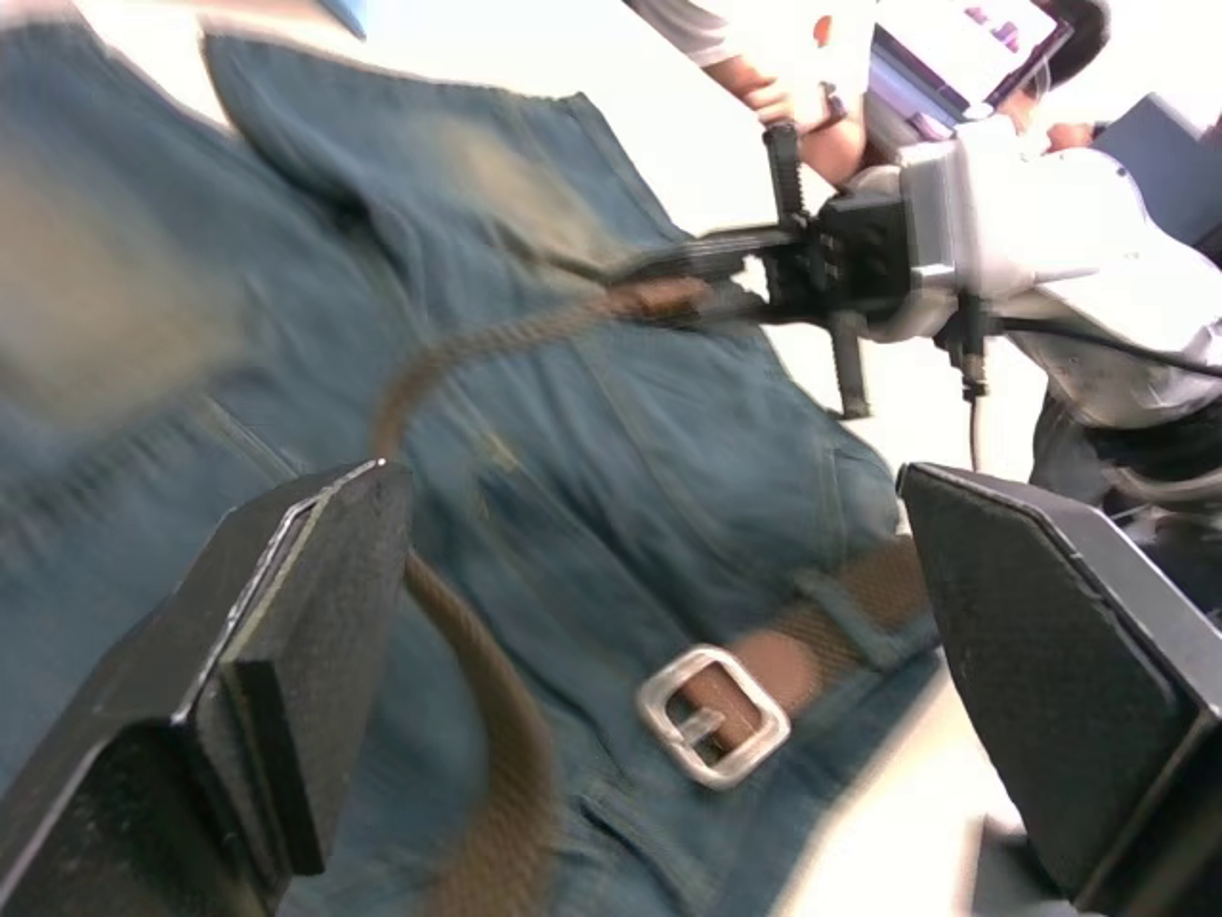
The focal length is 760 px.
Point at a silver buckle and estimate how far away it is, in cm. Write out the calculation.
Pixel: (680, 736)
Edge pixels: (666, 666), (757, 766)
Size in the image = √((757 − 666)² + (766 − 666)²) = 135 px
Actual size ≈ 5.0 cm
Depth = focal length × actual size / size in the image = 760 × 5.0 / 135 = 28.1 cm
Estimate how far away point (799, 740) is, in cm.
30.0
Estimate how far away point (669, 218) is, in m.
0.57
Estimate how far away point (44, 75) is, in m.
0.35
